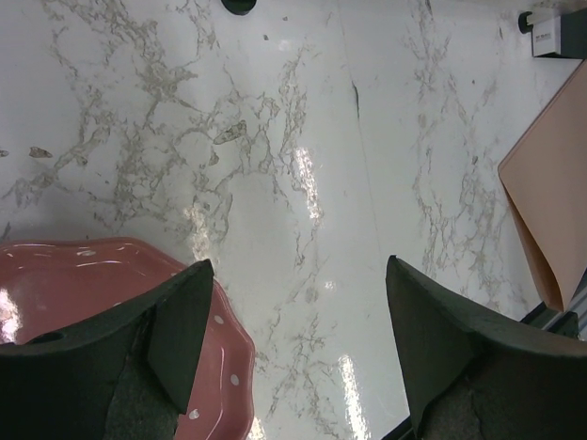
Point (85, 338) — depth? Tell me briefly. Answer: I'd estimate 0.074 meters.
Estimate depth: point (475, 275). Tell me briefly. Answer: About 0.410 meters from the camera.
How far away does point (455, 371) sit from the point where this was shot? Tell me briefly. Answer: It's 0.080 meters away.
